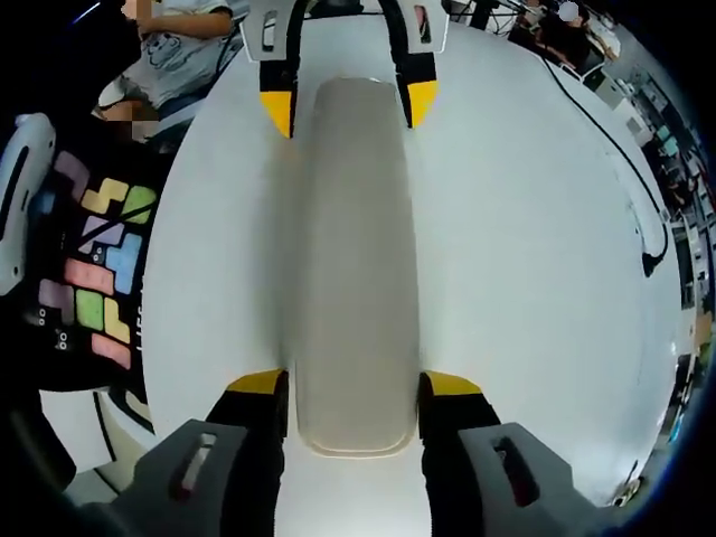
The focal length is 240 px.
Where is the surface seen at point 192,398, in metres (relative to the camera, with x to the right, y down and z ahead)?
(-0.108, 0.088, 0.111)

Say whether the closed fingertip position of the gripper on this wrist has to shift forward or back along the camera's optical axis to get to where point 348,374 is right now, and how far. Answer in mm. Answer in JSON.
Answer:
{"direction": "back", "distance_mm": 40}

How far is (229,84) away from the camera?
0.593 feet

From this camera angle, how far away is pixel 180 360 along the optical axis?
117 mm

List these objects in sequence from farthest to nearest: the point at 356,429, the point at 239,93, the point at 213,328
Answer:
the point at 239,93, the point at 213,328, the point at 356,429

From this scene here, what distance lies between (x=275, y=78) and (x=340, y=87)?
45 millimetres

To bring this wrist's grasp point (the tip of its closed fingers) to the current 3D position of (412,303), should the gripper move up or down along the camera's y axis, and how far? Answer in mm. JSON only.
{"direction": "up", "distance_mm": 39}

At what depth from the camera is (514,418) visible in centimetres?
10.7

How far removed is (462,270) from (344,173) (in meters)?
0.087

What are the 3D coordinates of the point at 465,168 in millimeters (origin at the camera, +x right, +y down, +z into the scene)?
(80, -71, 148)

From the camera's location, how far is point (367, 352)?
90 mm

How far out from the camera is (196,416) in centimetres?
10.8

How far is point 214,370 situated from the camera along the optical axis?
11.7 cm

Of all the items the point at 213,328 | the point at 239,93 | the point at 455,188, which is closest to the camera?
the point at 213,328

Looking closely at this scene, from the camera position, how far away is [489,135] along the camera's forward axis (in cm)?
15.7

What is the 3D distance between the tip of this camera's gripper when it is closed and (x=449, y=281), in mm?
64

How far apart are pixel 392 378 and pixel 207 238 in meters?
0.140

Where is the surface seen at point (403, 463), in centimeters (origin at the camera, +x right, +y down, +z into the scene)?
(2.9, 11.9, 10.4)

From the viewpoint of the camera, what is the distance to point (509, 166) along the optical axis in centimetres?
15.0

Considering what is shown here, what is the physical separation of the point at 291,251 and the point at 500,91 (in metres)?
0.290

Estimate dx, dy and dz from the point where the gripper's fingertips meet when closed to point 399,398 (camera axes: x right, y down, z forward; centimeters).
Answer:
(0.7, -0.1, -4.2)

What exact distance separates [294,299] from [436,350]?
8.4cm

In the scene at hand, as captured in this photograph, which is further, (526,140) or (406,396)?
(526,140)

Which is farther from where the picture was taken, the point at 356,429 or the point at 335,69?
the point at 335,69

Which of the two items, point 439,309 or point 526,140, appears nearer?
point 439,309

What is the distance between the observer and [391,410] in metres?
0.084

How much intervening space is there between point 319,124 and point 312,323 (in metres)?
0.108
